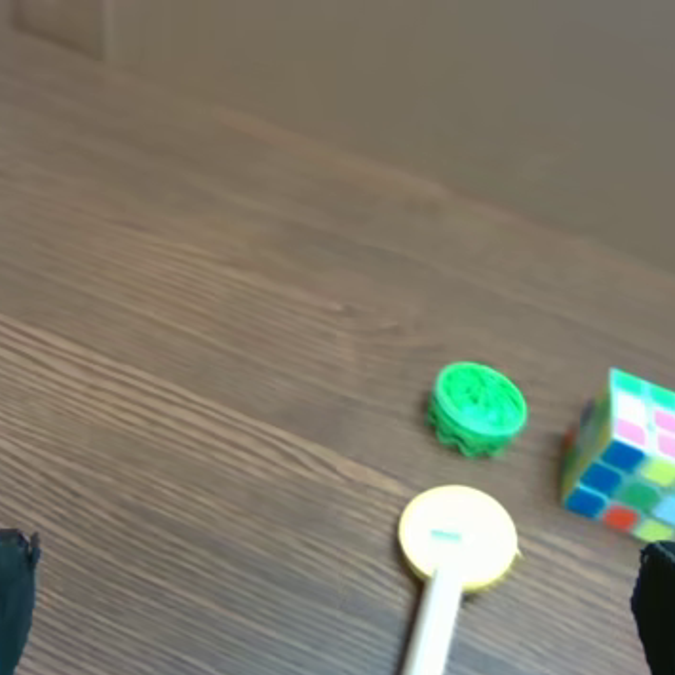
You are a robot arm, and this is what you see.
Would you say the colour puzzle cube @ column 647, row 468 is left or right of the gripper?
The answer is right.
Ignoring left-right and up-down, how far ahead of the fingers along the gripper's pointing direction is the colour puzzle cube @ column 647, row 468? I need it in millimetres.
164 mm along the approach axis.
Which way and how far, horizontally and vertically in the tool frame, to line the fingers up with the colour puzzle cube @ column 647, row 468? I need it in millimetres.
You'd move 146 mm right and 108 mm down.
